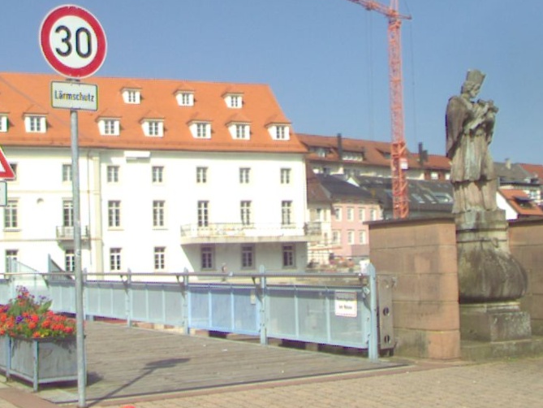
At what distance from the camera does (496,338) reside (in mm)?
9834

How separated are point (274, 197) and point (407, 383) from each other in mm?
59813

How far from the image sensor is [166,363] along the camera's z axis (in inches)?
368

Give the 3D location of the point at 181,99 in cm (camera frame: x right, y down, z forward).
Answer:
(-801, -877, 6964)

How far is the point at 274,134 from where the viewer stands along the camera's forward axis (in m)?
69.5

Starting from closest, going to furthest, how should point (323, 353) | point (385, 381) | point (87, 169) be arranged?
1. point (385, 381)
2. point (323, 353)
3. point (87, 169)

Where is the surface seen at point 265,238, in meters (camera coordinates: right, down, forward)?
(-0.67, 2.69, 64.25)

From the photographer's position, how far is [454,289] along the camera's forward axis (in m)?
9.46

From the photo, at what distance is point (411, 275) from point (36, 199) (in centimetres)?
5314

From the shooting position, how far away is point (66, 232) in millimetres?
60016

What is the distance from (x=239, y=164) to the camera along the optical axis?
66.8m

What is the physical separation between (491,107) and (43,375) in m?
6.50

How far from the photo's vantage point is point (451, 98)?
1053 cm

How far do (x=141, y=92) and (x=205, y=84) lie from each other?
659cm

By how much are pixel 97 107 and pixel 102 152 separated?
186 feet

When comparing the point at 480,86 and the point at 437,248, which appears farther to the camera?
the point at 480,86

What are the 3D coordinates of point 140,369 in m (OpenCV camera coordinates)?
(-1.48, 1.80, 8.86)

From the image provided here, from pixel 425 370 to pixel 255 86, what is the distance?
67.8 meters

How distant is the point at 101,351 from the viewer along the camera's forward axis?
10.7m

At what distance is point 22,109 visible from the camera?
205ft

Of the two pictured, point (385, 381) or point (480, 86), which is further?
point (480, 86)

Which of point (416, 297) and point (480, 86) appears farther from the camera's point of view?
point (480, 86)

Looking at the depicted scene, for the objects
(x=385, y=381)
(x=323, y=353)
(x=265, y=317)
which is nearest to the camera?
(x=385, y=381)
